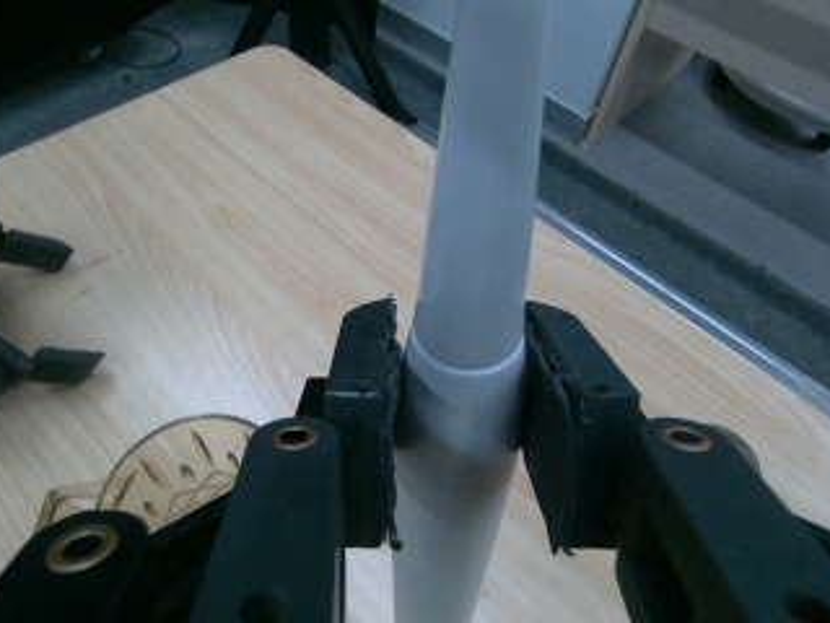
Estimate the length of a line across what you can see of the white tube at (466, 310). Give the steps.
Real span ≈ 1.6 cm
Opposite edges: (416, 306), (522, 315)
Apparent span = √((522 − 416)² + (315 − 306)²) = 106 px
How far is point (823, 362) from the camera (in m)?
1.134
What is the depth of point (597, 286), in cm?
43.1
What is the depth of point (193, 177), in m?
0.459
